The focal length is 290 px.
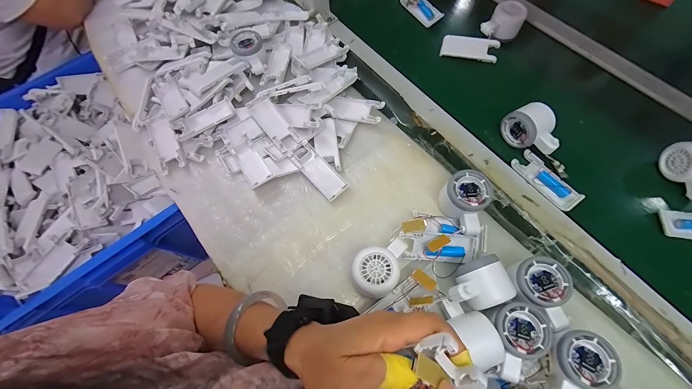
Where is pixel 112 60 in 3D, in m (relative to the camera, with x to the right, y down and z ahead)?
(-0.455, -0.261, 0.570)

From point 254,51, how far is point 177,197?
29.0 cm

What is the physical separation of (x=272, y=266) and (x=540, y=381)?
1.157 ft

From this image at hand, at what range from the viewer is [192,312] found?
31.4 centimetres

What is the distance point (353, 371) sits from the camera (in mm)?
198

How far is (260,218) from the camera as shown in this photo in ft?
1.450

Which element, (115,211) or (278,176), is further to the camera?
(115,211)

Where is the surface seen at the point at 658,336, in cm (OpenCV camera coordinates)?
(37.9, 17.2, 35.6)

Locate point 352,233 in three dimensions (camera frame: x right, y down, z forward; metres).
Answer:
(0.010, 0.056, 0.421)

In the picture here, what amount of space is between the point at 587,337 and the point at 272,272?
377mm

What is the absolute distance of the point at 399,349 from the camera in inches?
8.50

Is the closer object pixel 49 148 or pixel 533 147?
pixel 533 147

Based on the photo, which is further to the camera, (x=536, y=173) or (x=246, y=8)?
(x=246, y=8)

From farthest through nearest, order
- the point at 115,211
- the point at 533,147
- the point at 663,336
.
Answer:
the point at 115,211 > the point at 533,147 > the point at 663,336

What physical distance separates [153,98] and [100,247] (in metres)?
0.276

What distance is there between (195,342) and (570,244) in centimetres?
48.1

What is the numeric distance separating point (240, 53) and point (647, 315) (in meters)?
0.714

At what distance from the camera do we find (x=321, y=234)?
0.422m

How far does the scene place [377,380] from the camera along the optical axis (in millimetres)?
195

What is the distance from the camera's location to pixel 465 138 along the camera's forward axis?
49.1cm

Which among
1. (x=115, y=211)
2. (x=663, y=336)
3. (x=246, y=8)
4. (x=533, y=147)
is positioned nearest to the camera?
(x=663, y=336)

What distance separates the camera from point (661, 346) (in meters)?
0.351

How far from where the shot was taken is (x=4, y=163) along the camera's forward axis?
1.976ft
